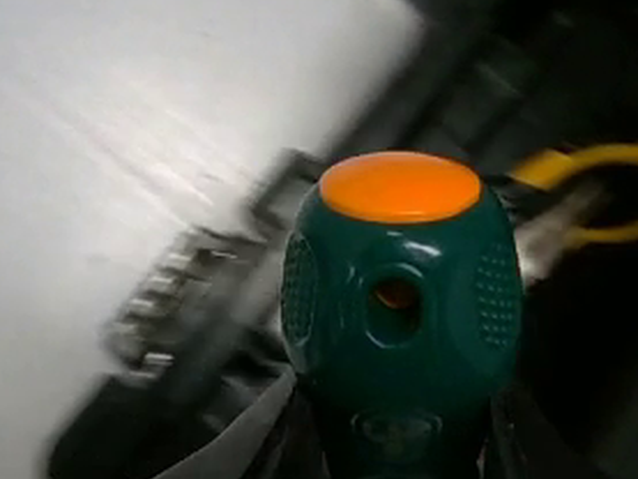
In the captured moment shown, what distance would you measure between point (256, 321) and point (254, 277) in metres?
0.015

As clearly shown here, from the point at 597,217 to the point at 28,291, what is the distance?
0.269 metres

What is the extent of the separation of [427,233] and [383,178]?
10 millimetres

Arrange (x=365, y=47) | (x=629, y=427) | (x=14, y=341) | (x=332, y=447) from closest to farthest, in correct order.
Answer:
(x=332, y=447)
(x=629, y=427)
(x=14, y=341)
(x=365, y=47)

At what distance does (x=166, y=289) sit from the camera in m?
0.420

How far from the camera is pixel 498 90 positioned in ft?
1.485

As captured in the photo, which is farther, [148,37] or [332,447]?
[148,37]

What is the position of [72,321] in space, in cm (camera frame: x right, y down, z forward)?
(-10.8, 3.7, 41.6)

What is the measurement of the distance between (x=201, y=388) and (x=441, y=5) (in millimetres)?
169

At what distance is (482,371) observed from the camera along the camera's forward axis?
12.2cm

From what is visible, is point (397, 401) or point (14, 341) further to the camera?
point (14, 341)

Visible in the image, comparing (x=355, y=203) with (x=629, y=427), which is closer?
(x=355, y=203)

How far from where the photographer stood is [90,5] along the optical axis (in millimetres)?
432

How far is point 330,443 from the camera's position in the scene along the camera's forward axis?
0.423ft

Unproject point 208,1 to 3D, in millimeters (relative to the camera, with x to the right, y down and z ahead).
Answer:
(-50, -111, 440)

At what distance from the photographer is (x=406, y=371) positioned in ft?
0.393

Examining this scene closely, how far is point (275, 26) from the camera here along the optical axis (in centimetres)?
44.3

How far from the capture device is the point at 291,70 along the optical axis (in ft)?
1.450

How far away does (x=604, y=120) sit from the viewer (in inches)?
18.08

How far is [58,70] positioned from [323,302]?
33.8 cm

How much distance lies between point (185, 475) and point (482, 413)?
0.148 feet

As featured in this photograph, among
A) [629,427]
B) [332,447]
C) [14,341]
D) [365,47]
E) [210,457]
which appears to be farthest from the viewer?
[365,47]

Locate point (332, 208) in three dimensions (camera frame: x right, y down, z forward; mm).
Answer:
(2, -4, 121)
